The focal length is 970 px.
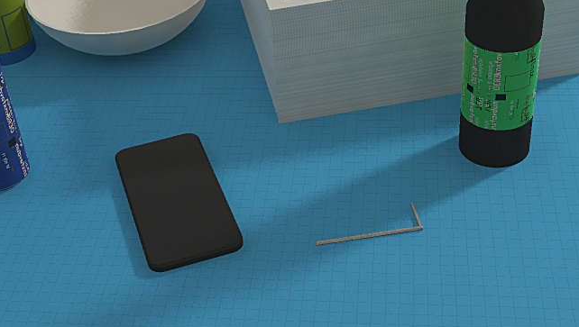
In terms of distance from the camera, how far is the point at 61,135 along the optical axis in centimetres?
90.2

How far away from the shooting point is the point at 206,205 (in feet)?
2.62

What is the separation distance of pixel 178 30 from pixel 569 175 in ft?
1.33

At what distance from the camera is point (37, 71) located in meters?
0.99

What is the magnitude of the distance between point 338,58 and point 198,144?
5.75 inches

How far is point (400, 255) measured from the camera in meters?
0.75

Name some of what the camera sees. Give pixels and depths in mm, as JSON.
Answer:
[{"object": "phone", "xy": [177, 203], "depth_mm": 804}]

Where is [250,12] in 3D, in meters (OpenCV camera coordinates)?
(-0.040, -0.154, 0.988)

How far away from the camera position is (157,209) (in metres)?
0.80

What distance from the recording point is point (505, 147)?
0.81m

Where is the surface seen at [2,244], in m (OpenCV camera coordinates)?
(-0.235, 0.066, 0.790)

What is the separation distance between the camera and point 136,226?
787 mm

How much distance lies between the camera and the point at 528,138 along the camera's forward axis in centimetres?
82.4
